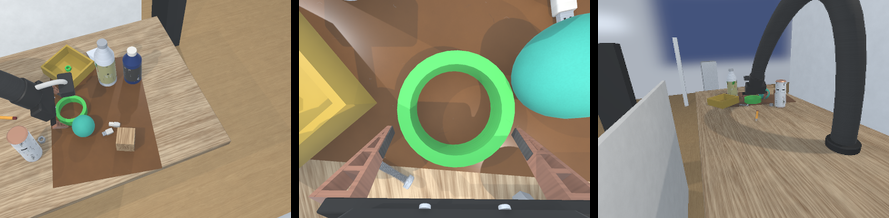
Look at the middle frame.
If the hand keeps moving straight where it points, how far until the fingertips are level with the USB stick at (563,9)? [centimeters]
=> 6.2cm
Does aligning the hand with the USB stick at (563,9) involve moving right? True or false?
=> true
